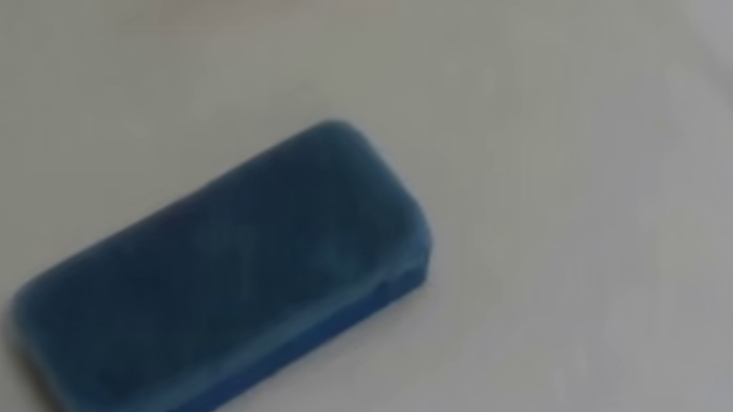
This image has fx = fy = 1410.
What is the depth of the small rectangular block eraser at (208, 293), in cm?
38.4
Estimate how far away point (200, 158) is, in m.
0.433
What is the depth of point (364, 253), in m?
0.392
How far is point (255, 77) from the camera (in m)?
0.451
